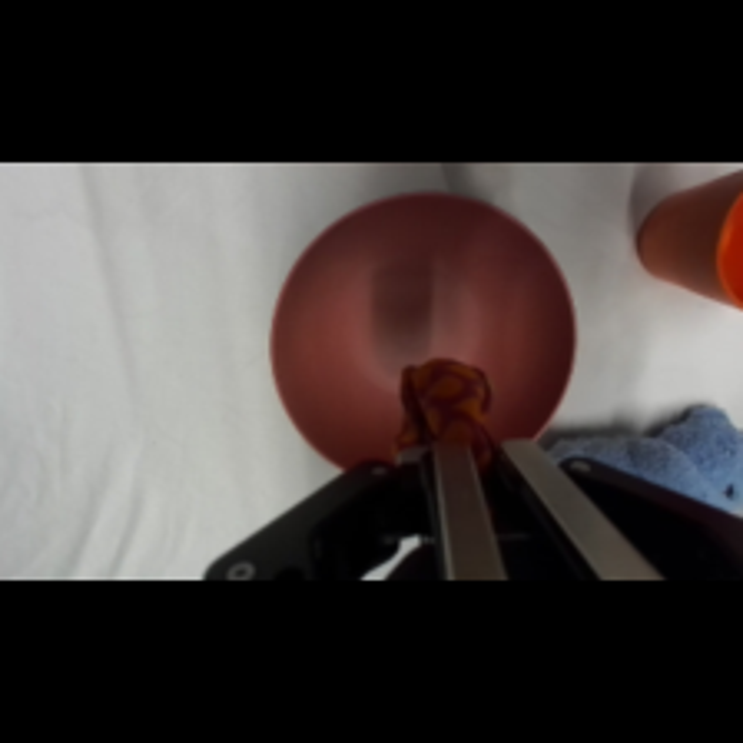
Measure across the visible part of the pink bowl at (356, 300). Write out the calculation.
Actual span: about 16.6 cm
Edge pixels: (272, 348), (567, 299)
Apparent span = sqrt((567 - 272)^2 + (348 - 299)^2) = 299 px
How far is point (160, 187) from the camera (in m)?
0.257
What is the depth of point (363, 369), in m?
0.285
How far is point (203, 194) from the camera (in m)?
0.258
